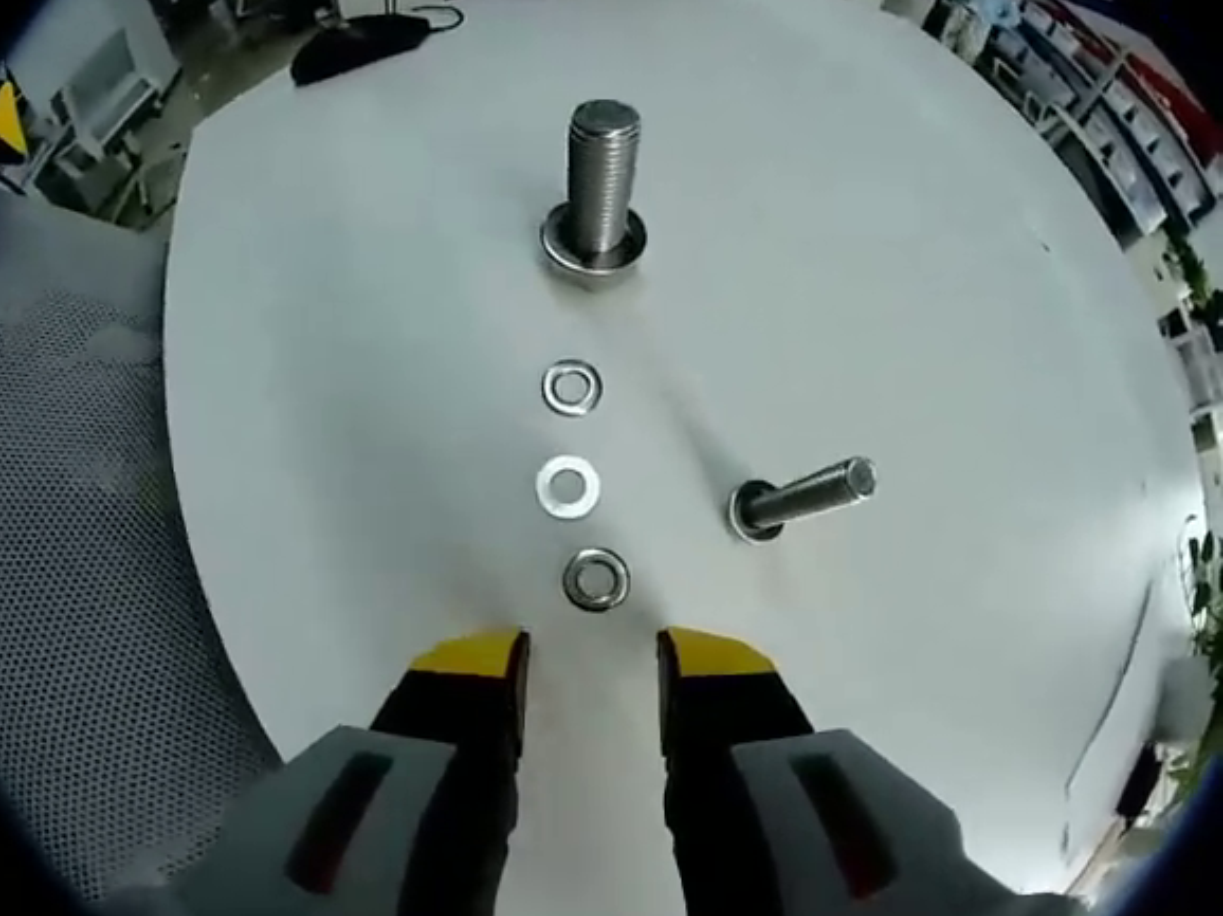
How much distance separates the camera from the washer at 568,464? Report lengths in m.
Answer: About 0.135 m
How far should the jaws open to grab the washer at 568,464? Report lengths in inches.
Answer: About 0.7 in
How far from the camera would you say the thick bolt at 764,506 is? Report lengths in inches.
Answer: About 4.6 in
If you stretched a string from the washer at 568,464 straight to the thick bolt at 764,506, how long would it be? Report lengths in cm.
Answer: About 5.9 cm
